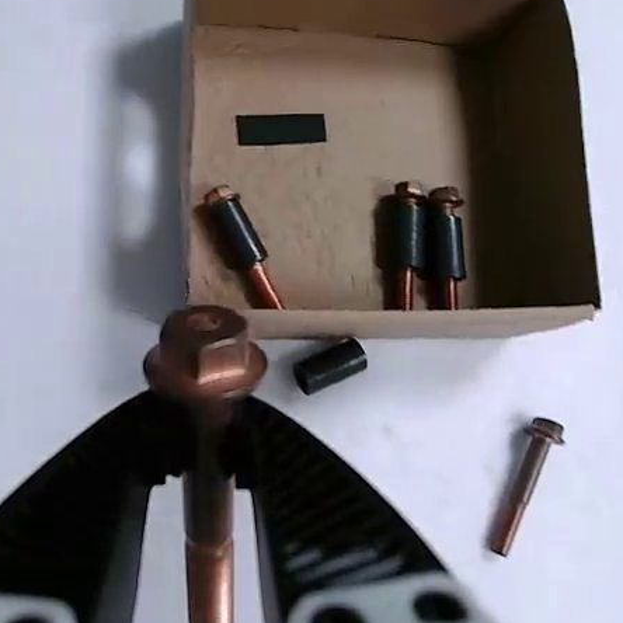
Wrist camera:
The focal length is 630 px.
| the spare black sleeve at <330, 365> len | 37 millimeters |
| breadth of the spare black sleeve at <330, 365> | 18 millimeters |
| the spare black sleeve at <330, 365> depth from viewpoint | 313 millimeters |
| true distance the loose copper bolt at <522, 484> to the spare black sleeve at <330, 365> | 116 millimeters |
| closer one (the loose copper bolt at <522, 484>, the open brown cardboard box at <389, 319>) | The open brown cardboard box |
